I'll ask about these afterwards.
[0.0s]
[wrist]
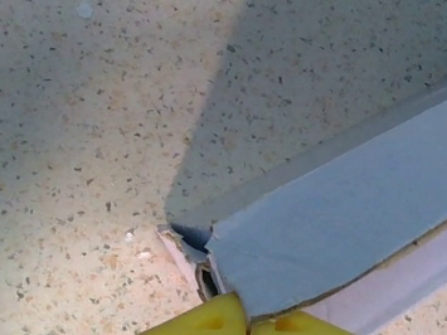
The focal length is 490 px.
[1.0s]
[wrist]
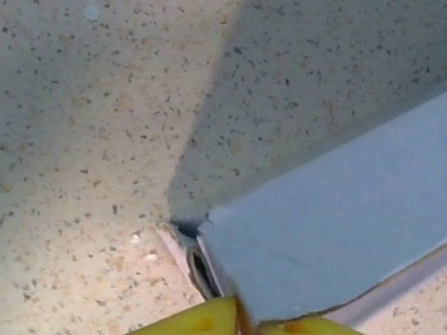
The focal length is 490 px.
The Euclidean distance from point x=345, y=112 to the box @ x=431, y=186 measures 147 mm.
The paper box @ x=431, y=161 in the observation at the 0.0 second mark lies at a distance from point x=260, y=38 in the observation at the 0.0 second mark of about 157 mm.
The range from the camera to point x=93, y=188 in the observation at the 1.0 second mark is 226 mm.
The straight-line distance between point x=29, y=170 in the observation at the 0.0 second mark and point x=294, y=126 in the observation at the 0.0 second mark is 126 mm.
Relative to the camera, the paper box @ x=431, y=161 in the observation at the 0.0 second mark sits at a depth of 107 mm.
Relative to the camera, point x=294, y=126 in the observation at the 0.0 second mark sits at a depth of 245 mm.
